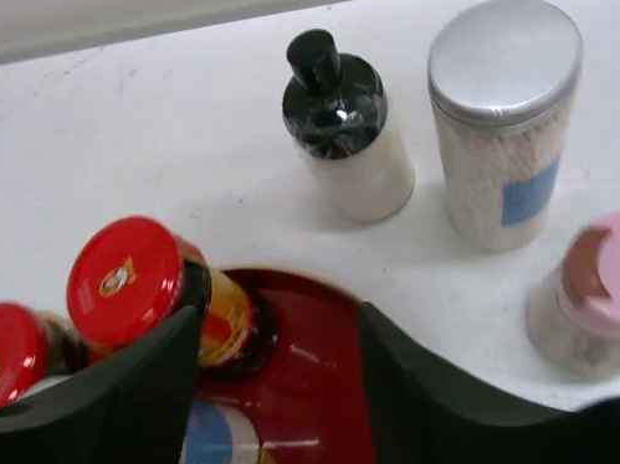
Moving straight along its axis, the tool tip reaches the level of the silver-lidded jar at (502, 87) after 9cm.
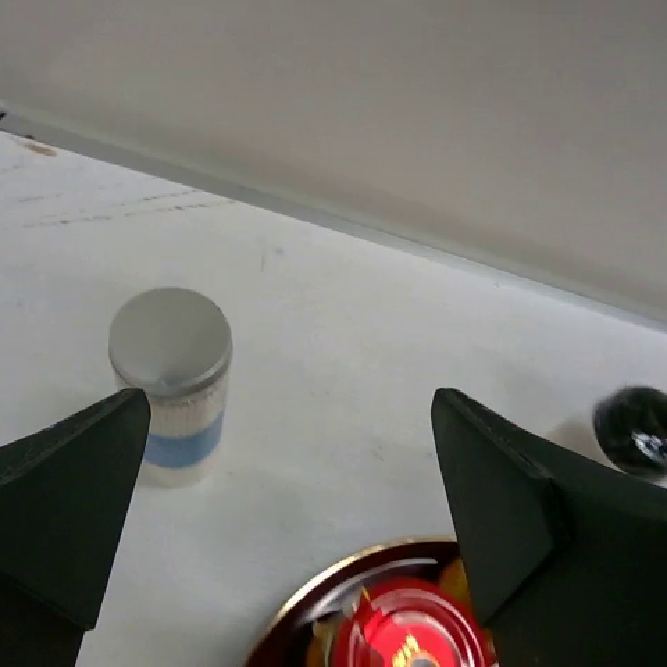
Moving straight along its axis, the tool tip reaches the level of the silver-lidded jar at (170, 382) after 6cm.
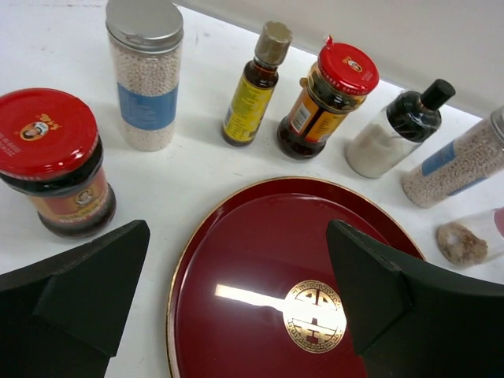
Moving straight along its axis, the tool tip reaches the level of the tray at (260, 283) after 5cm.
